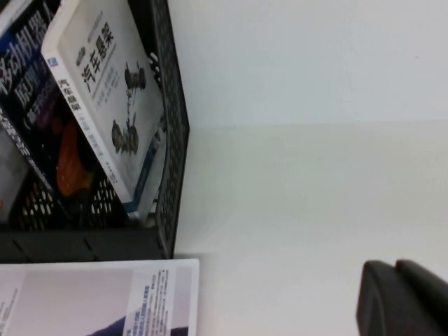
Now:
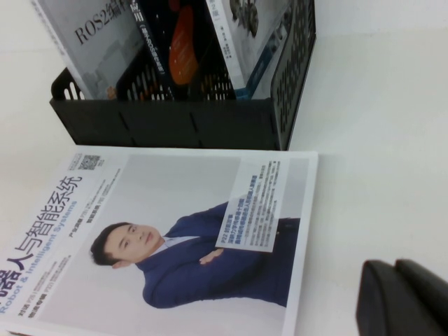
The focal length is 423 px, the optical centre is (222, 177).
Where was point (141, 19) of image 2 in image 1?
[28, 153]
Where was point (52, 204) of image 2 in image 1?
out of view
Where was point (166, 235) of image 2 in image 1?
out of view
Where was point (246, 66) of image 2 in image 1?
[130, 181]
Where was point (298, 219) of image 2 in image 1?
[187, 328]
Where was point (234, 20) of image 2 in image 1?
[117, 152]
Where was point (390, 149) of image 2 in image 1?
[255, 245]
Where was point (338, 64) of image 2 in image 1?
[210, 158]
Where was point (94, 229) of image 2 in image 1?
out of view
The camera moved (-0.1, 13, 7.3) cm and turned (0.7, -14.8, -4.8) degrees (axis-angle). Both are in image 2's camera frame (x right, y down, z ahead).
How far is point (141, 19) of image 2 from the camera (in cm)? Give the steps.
Same point in image 1: (28, 153)
Lens distortion: small
Corrected for the turn = (28, 153) rotated by (-0.7, 14.8, 4.8) degrees = (151, 149)
Shift in y = 149 - 19 = 130 px
Pixels from centre = 149 - 177 = -28 px
Depth = (focal length * move down - pixels from centre * move ahead) / shift = (423 * 13 - (-28) * 7.3) / 130 = (5499 - (-204.4)) / 130 = 5703.4 / 130 = 43.9 cm
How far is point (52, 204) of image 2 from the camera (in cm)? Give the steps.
Same point in image 1: out of view, so can't triangulate
Depth by eye: about 45.0 cm
